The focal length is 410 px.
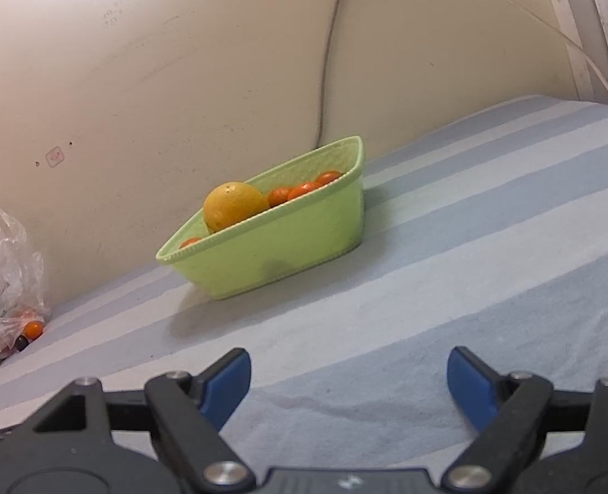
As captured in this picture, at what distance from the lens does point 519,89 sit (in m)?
0.477

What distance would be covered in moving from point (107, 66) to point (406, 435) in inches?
21.88

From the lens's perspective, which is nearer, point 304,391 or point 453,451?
point 453,451

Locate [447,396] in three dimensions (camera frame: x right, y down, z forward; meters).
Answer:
(0.050, 0.054, 0.132)

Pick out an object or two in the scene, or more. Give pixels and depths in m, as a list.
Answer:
- basket (290,240): 0.269 m

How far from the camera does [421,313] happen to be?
7.16 inches

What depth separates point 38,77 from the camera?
1.538ft

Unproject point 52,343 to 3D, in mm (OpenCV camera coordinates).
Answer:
(-328, 119, 445)

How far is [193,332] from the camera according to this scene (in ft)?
0.917

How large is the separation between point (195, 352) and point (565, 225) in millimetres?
233

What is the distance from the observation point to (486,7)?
43.5 centimetres

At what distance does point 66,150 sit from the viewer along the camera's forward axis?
0.515 meters

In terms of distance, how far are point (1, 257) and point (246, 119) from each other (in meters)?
0.453

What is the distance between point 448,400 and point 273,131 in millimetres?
440

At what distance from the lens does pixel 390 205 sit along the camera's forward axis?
315 mm

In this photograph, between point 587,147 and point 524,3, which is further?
point 524,3

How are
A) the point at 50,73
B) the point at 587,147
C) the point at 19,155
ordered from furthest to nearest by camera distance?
the point at 19,155
the point at 50,73
the point at 587,147

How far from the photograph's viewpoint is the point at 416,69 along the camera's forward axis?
0.475 meters
